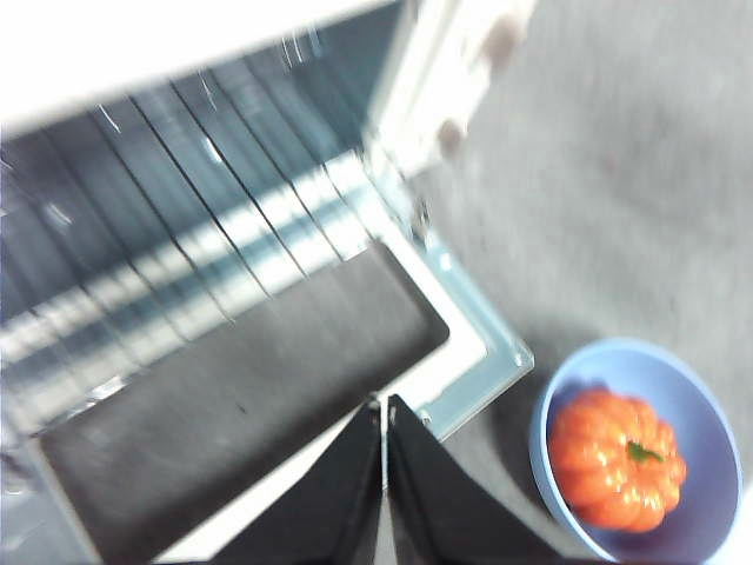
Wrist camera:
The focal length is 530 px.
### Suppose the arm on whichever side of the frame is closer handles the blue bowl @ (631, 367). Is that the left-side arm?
no

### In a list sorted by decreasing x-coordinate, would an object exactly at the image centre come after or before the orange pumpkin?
after

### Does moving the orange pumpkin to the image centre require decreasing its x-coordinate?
yes

